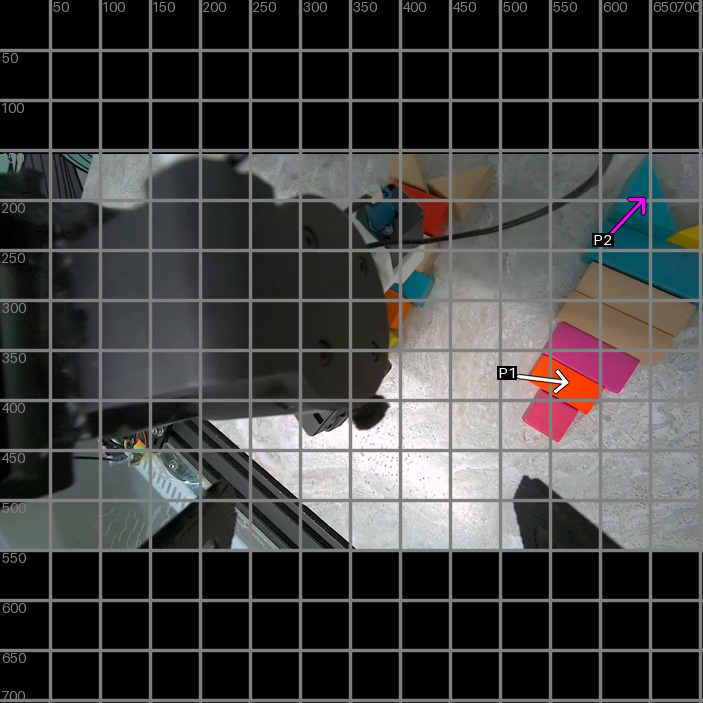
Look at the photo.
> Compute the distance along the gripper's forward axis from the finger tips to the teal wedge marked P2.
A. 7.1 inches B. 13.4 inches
A.
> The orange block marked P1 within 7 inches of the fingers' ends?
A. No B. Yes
A.
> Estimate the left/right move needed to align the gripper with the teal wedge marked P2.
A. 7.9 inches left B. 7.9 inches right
B.
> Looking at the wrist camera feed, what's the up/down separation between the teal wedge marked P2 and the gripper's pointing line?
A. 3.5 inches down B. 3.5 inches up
B.
